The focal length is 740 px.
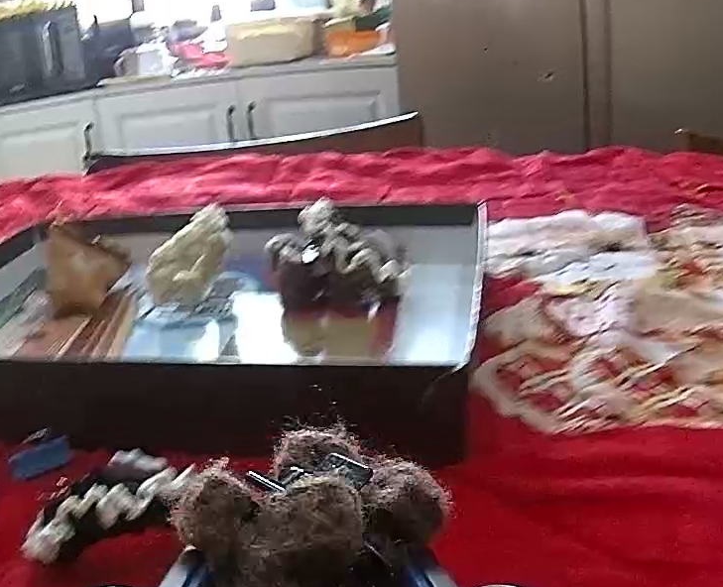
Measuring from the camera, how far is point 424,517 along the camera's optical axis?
12.6 cm

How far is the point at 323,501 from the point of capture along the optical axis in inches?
4.73

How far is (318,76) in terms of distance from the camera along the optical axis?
1.911m

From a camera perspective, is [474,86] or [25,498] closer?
[25,498]

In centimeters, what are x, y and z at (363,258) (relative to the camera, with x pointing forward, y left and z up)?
(38.0, -0.1, 1.8)

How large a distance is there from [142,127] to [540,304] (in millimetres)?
1858

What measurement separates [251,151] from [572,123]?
0.810 meters

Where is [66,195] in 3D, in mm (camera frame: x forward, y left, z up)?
(722, 303, 107)

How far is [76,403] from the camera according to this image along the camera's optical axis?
28.4 cm

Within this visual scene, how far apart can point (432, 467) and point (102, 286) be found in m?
0.249

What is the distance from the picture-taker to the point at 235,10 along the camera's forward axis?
2302 millimetres

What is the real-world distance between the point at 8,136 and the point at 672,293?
86.80 inches

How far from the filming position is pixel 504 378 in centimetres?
32.2

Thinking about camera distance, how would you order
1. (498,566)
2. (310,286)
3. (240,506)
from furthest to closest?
1. (310,286)
2. (498,566)
3. (240,506)

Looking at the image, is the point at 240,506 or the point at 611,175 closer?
the point at 240,506

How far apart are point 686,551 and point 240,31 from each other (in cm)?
204.5

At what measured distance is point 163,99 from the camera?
6.542 feet

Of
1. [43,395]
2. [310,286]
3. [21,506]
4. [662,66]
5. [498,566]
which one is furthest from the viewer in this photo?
[662,66]

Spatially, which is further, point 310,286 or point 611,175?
point 611,175

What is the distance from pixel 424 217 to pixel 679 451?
0.238 metres

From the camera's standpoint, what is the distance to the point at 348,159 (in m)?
0.720

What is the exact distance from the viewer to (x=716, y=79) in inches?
54.48

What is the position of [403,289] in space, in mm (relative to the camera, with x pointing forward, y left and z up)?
(410, -23, 3)
